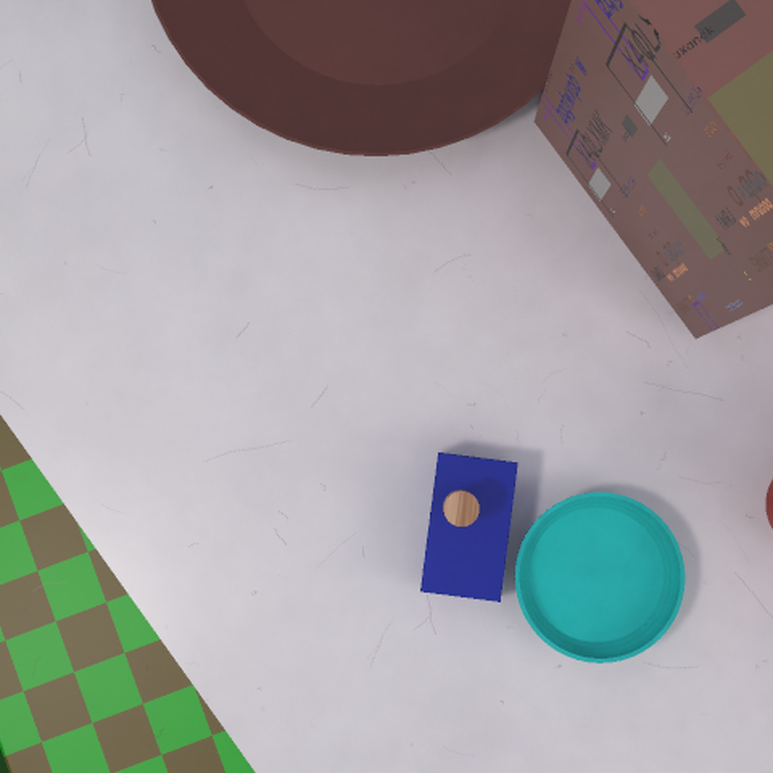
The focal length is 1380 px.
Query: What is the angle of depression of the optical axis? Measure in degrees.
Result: 86
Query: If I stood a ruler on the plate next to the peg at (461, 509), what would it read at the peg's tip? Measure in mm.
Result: 27
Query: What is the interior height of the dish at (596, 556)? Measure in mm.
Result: 15
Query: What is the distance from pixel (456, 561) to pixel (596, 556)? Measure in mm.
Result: 74
